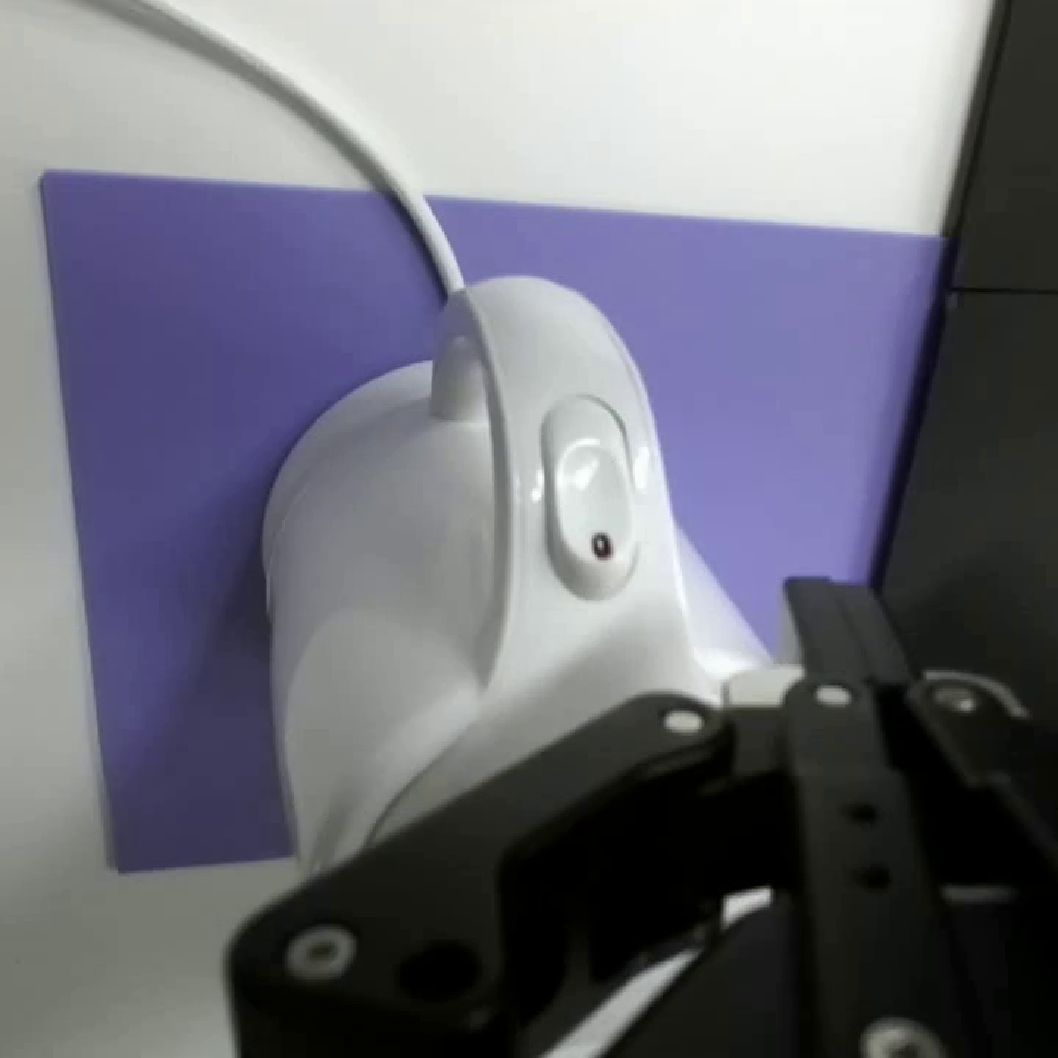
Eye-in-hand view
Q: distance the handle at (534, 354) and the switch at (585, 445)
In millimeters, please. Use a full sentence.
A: Going straight from the handle at (534, 354) to the switch at (585, 445) covers 25 millimeters.
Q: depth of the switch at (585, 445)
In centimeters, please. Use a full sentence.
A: The switch at (585, 445) appears at a camera distance of 20.6 centimeters.
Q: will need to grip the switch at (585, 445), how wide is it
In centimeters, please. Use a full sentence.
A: In reality, the switch at (585, 445) is 1.7 centimeters wide.
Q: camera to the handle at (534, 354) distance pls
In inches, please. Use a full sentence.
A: Measured from the camera, the handle at (534, 354) is 8.5 inches away.
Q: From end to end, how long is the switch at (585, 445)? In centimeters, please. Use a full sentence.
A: The length of the switch at (585, 445) is about 3.9 centimeters.
